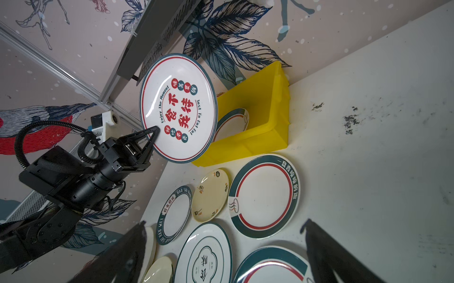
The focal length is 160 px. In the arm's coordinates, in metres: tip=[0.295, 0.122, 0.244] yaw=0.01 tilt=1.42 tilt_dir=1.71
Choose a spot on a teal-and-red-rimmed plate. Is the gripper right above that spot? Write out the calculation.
Teal-and-red-rimmed plate: at (273, 264)
Where the gripper would land: below the image
Gap right in the image ≈ -0.084 m
Gap up in the image ≈ 0.046 m
Image right, in the arm's axes = (cos(yaw), sin(yaw)) = (cos(0.01), sin(0.01)) = (1.000, 0.010)
Image up, in the arm's axes = (-sin(yaw), cos(yaw)) = (-0.010, 1.000)
Move = gap right * image right + gap up * image up = -0.084 * (1.000, 0.010) + 0.046 * (-0.010, 1.000) = (-0.084, 0.045) m
Target = tip + move = (0.295, 0.122) + (-0.084, 0.045) = (0.211, 0.167) m
Length of the move = sqrt((-0.084)^2 + 0.045^2) = 0.095 m
Lined up (within 0.02 m)? 0.095 >= 0.02, so no
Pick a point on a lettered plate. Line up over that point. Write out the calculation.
Lettered plate: at (178, 102)
Where the gripper would land: below the image
Gap right in the image ≈ -0.102 m
Gap up in the image ≈ 0.260 m
Image right, in the arm's axes = (cos(yaw), sin(yaw)) = (cos(0.01), sin(0.01)) = (1.000, 0.010)
Image up, in the arm's axes = (-sin(yaw), cos(yaw)) = (-0.010, 1.000)
Move = gap right * image right + gap up * image up = -0.102 * (1.000, 0.010) + 0.260 * (-0.010, 1.000) = (-0.105, 0.259) m
Target = tip + move = (0.295, 0.122) + (-0.105, 0.259) = (0.190, 0.381) m
Length of the move = sqrt((-0.105)^2 + 0.259^2) = 0.279 m
Lined up before the move (within 0.02 m)? 0.279 >= 0.02, so no
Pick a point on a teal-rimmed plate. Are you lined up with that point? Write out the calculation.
Teal-rimmed plate: at (204, 263)
Where the gripper would land: below the image
Gap right in the image ≈ -0.254 m
Gap up in the image ≈ 0.080 m
Image right, in the arm's axes = (cos(yaw), sin(yaw)) = (cos(0.01), sin(0.01)) = (1.000, 0.010)
Image up, in the arm's axes = (-sin(yaw), cos(yaw)) = (-0.010, 1.000)
Move = gap right * image right + gap up * image up = -0.254 * (1.000, 0.010) + 0.080 * (-0.010, 1.000) = (-0.255, 0.077) m
Target = tip + move = (0.295, 0.122) + (-0.255, 0.077) = (0.040, 0.199) m
Length of the move = sqrt((-0.255)^2 + 0.077^2) = 0.266 m
Lined up (within 0.02 m)? 0.266 >= 0.02, so no
